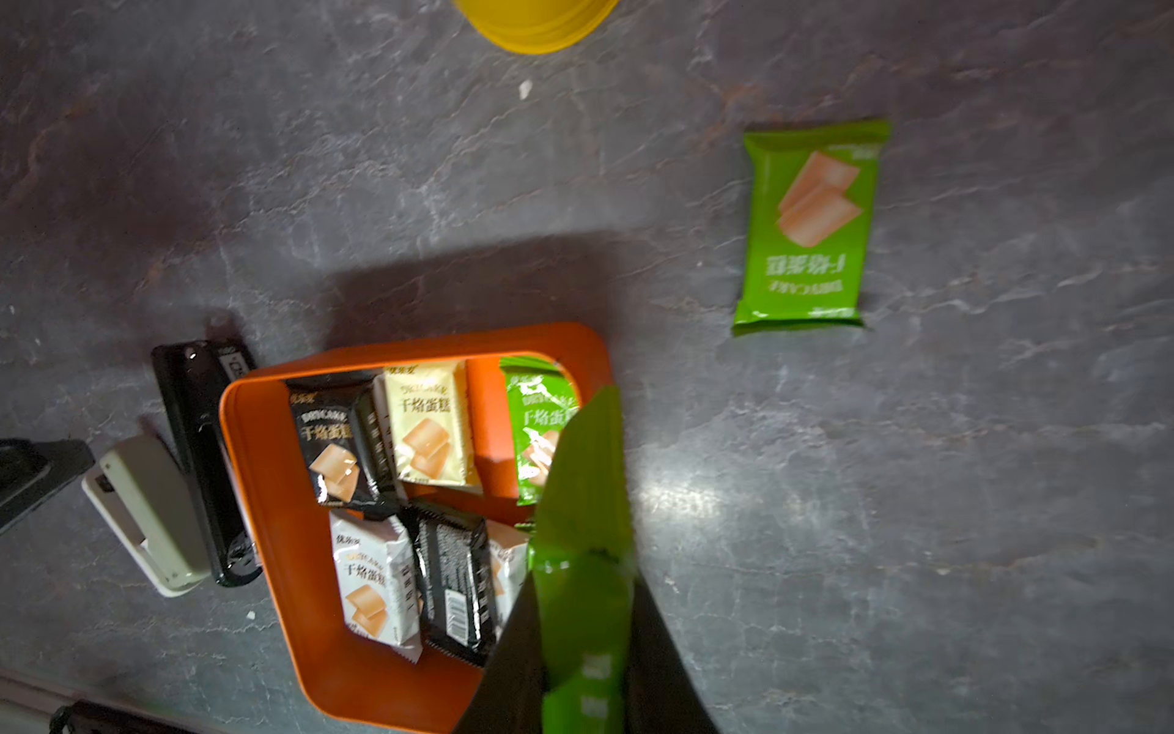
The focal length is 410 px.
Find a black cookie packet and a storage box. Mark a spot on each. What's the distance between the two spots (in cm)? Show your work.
Black cookie packet: pixel (450, 539), depth ≈ 21.7 cm
Storage box: pixel (361, 684), depth ≈ 23.9 cm
Difference across the image ≈ 10.5 cm
Depth difference = 23.9 − 21.7 = 2.2 cm
Total distance = √(difference across the image² + depth difference²) = √(10.5² + 2.2²) = 10.7 cm
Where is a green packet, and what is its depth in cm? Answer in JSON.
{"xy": [817, 166], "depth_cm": 16.0}
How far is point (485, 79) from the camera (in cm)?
19.7
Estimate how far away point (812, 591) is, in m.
0.211
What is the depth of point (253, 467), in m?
0.212
